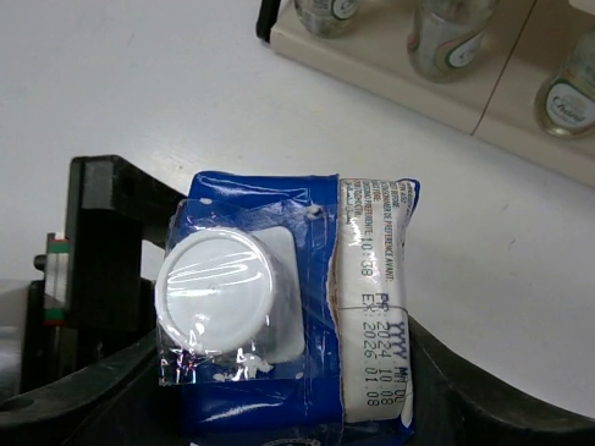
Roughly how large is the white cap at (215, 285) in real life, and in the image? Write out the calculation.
Actual span ≈ 2.6 cm
Edges: (215, 227), (215, 353)
Span in the image = 353 − 227 = 126 px
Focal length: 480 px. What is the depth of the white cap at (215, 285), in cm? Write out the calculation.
Distance from the camera = focal length × actual span / span in the image = 480 × 2.6 / 126 = 9.9 cm
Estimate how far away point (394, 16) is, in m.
0.482
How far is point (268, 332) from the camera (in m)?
0.103
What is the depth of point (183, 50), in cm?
51.8
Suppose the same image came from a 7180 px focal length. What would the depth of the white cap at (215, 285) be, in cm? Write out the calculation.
Distance from the camera = focal length × actual span / span in the image = 7180 × 2.6 / 126 = 148.2 cm
